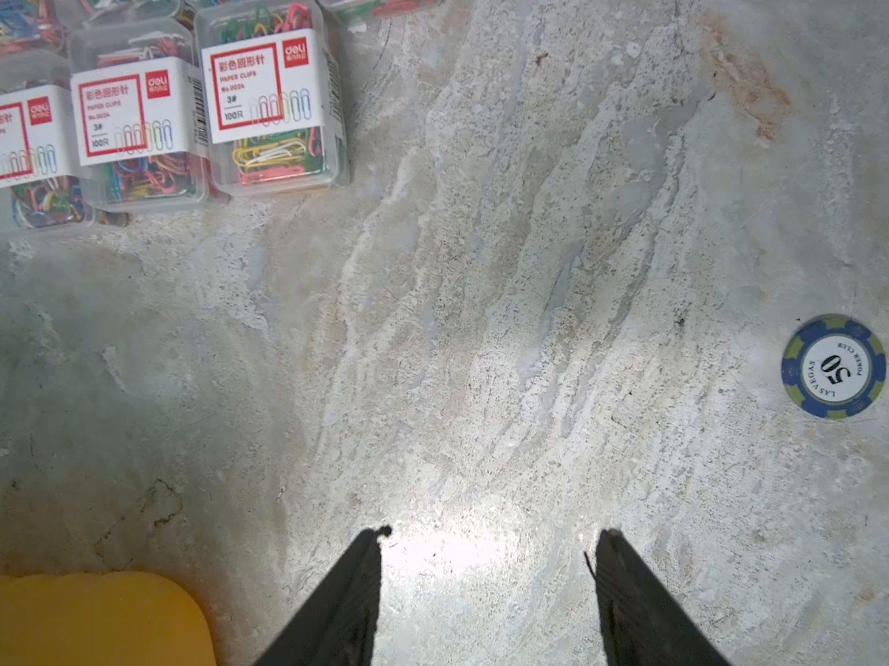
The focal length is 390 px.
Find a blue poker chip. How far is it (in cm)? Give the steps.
Position in the image: (834, 360)
Edges: (795, 334), (873, 401)
Size in the image = sqrt((873 - 795)^2 + (401 - 334)^2) = 103 px
Physical size: about 4.2 cm
Distance = focal length * physical size / size in the image = 390 * 4.2 / 103 = 15.9 cm
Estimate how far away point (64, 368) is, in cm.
19.8
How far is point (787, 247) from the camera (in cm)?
16.7
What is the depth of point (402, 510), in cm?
18.7
